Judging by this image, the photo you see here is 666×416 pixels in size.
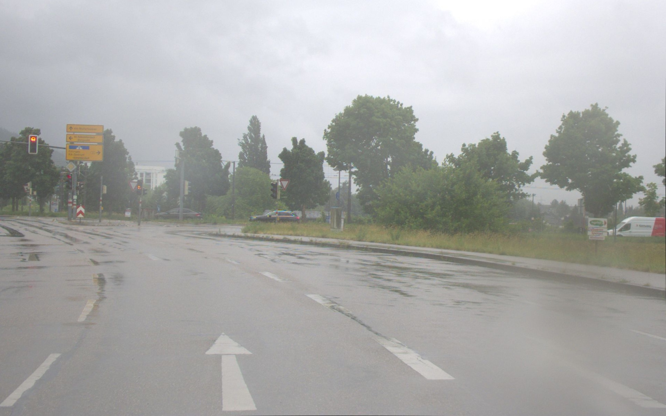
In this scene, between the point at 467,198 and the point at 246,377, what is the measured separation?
61.4 meters

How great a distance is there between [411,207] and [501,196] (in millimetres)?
5740

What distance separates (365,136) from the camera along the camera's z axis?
7970cm

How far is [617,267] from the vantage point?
94.2 ft

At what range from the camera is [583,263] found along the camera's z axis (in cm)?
3065

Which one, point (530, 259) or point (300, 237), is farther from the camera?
point (300, 237)

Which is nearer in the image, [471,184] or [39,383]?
[39,383]

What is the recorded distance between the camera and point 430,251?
4146 cm

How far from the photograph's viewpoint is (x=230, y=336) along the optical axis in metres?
14.0

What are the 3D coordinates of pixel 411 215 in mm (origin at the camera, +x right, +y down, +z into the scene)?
(4907, 684, 72615)

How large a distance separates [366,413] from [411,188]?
215ft

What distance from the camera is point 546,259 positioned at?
3303cm

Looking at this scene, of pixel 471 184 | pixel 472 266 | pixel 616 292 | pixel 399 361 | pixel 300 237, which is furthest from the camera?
pixel 471 184

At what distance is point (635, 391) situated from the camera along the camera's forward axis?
10.4 meters

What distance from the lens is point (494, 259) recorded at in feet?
115

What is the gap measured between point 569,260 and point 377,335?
62.4 ft

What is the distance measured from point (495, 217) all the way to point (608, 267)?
4313 centimetres

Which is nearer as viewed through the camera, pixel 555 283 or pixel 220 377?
pixel 220 377

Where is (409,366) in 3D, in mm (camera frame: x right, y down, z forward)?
(759, 1561, 11453)

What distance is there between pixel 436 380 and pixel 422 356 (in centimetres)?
157

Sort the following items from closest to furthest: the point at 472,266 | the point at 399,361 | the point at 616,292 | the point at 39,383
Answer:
the point at 39,383 < the point at 399,361 < the point at 616,292 < the point at 472,266

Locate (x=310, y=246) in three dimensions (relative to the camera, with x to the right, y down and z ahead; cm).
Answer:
(-81, 172, 4855)

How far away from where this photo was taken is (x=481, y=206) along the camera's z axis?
241 ft
